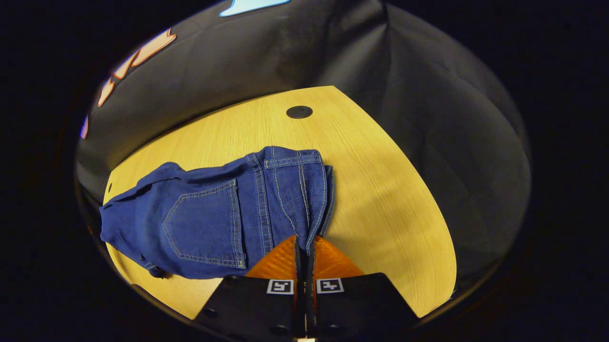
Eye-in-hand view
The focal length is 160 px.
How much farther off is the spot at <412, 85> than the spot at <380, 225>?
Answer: 0.176 meters.
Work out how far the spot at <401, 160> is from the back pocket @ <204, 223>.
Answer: 0.301 meters.
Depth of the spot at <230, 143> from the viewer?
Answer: 0.254 meters.
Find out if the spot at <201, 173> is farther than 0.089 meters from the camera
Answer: Yes.
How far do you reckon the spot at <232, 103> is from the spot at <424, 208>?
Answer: 0.483 meters.
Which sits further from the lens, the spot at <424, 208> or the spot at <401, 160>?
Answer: The spot at <401, 160>.
